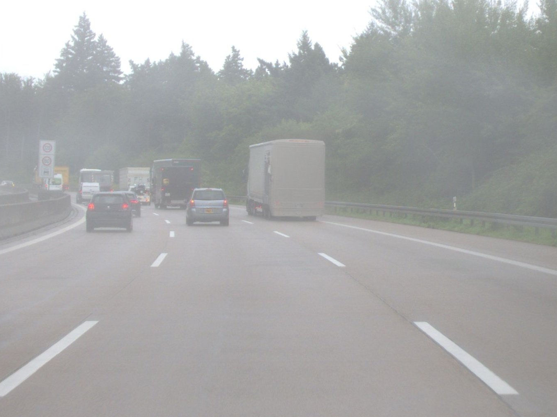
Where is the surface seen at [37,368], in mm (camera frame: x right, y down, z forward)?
(-2031, 1344, 11947)

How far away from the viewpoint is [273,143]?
222 feet

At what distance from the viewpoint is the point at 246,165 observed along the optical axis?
67.7 meters

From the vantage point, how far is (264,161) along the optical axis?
67753 millimetres

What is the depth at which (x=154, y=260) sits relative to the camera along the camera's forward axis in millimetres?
28969

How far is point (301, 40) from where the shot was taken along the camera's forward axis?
67305mm

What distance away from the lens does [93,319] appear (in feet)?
53.6

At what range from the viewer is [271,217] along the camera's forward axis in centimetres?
6768

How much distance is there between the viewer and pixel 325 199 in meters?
67.9

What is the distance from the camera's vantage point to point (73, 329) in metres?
15.3
